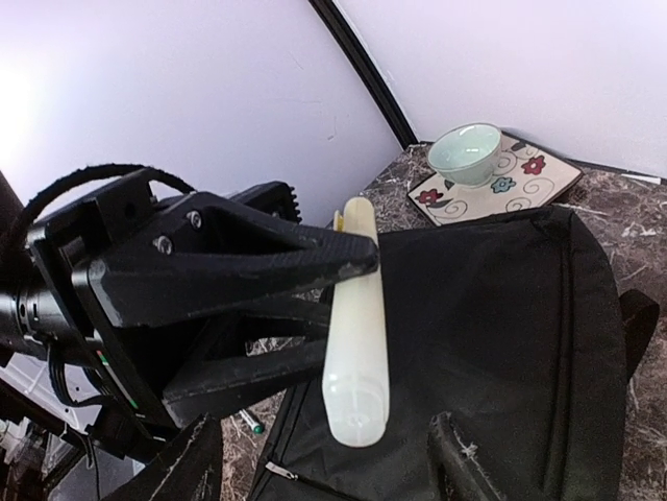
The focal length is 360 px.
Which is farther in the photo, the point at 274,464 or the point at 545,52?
the point at 545,52

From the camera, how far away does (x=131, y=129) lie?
1.727 ft

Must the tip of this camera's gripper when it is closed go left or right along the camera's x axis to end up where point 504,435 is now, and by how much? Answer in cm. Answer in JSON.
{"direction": "right", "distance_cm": 13.4}

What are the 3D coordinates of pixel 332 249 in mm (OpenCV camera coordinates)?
(3, 0, 103)

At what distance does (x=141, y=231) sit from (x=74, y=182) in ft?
0.18

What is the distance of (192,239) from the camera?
0.12 meters

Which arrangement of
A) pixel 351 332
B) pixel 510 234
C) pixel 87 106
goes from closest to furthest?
pixel 351 332 < pixel 510 234 < pixel 87 106

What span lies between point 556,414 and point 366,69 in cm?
68.8

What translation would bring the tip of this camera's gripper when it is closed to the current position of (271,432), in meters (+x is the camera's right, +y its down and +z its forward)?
(-0.059, 0.150, 0.267)

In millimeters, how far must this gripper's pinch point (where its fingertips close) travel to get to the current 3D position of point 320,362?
22

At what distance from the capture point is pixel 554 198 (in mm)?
386

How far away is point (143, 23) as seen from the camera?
476mm

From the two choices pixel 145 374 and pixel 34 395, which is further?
pixel 34 395

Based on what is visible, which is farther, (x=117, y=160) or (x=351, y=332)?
(x=117, y=160)

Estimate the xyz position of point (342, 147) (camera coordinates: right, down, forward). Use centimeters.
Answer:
(3.9, -21.5, 72.4)

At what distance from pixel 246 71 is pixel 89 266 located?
1.994ft

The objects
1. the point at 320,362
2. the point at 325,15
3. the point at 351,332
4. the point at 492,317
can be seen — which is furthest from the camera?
the point at 325,15

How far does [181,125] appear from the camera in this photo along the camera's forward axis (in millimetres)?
566

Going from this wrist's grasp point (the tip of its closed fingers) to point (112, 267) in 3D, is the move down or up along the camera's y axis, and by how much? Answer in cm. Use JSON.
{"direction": "up", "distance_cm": 4.7}

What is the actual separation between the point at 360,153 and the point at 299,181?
0.15m

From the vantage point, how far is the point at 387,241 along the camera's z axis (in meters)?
0.41

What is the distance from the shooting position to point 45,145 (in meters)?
0.46

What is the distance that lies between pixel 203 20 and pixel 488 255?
1.953ft

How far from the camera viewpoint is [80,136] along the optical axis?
1.593 feet

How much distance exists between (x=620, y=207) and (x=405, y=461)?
377mm

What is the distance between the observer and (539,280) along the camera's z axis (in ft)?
0.92

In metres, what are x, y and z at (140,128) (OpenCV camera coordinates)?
(-0.315, -0.209, 0.533)
